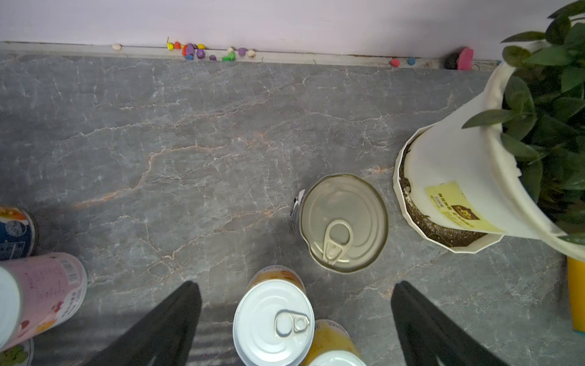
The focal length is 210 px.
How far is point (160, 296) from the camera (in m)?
0.236
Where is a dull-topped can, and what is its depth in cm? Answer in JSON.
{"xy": [340, 215], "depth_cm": 16.5}
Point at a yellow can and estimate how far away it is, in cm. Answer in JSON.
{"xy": [273, 272], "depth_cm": 21.9}
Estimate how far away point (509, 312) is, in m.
0.267
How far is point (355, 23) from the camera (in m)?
0.253
